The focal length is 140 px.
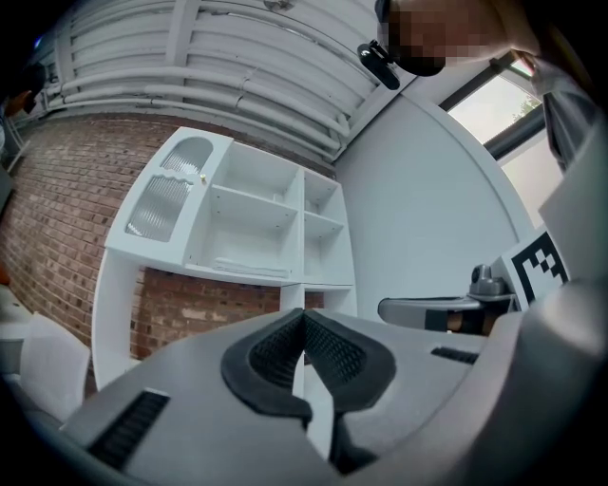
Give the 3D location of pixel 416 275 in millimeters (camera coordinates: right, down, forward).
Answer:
(663, 197, 689)

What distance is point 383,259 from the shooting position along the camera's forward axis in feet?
3.00

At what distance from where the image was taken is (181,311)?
20.57 inches

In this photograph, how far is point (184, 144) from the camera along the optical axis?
0.47 m

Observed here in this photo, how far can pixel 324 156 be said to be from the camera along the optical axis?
1394mm

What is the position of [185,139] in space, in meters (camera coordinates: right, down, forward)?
(-0.551, -0.487, 0.470)

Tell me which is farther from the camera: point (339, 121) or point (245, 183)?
point (339, 121)

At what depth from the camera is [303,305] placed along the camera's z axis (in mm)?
508

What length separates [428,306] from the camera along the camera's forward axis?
0.09 m

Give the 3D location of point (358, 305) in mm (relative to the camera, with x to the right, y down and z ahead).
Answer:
(429, 485, 998)

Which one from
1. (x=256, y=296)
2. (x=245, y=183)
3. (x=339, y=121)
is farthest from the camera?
(x=339, y=121)

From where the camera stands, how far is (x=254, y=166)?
2.480 ft

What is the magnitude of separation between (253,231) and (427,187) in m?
1.10

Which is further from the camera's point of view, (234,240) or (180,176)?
(234,240)

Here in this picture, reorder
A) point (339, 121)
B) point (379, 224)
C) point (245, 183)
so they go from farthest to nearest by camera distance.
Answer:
point (339, 121) > point (379, 224) > point (245, 183)

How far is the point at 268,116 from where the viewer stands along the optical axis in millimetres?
945

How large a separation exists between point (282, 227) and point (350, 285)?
47.6 centimetres

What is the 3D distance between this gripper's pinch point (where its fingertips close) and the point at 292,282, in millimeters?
444

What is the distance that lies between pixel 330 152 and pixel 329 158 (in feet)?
0.20

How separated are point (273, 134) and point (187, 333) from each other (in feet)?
5.41

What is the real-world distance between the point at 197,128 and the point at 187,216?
3.785 ft

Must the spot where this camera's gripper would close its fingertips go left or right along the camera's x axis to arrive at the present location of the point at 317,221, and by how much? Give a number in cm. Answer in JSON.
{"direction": "right", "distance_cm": 7.2}

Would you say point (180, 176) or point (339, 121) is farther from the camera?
point (339, 121)

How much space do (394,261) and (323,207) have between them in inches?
24.44

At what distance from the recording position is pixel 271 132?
3.759 feet

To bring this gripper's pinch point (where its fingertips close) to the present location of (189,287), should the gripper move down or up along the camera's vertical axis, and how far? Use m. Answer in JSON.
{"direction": "down", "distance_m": 0.170}

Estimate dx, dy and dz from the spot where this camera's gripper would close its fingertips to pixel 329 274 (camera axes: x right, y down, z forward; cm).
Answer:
(15.0, 14.2, 71.4)
